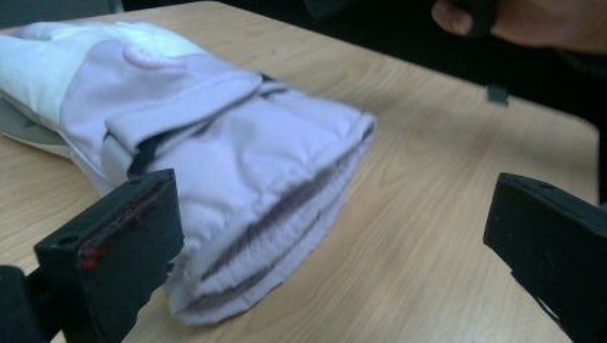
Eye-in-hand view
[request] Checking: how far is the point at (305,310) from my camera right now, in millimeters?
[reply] 141
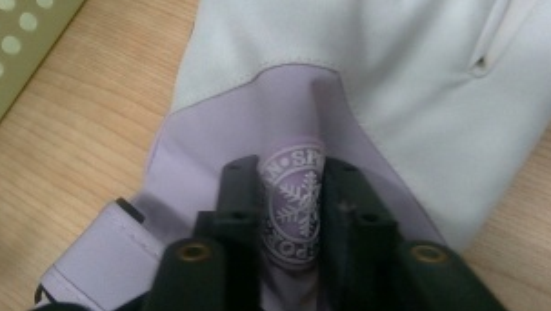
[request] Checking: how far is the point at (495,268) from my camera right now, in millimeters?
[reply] 144
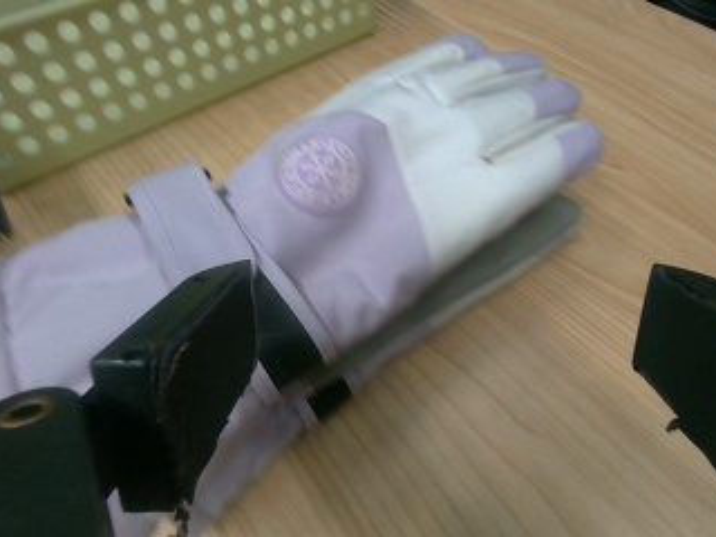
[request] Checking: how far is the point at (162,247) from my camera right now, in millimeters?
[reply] 162
